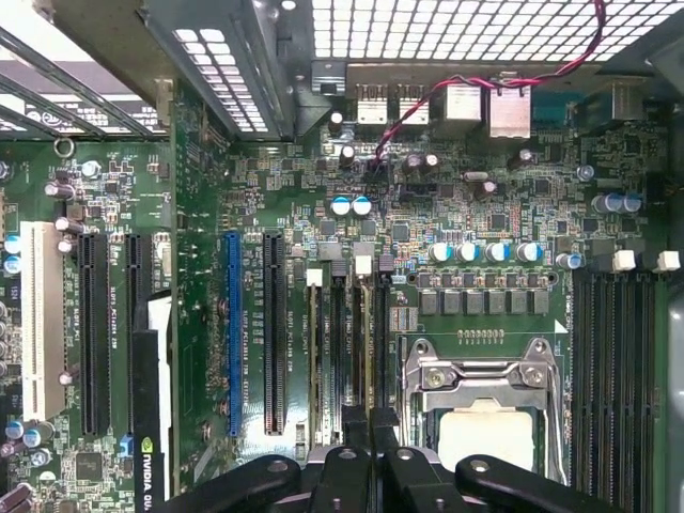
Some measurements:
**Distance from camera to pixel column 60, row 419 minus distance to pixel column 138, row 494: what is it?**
I'd say 67mm.

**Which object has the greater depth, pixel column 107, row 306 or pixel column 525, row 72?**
My answer is pixel column 107, row 306.

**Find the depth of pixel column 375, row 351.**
About 194mm from the camera.

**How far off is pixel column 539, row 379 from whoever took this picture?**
Around 193mm.

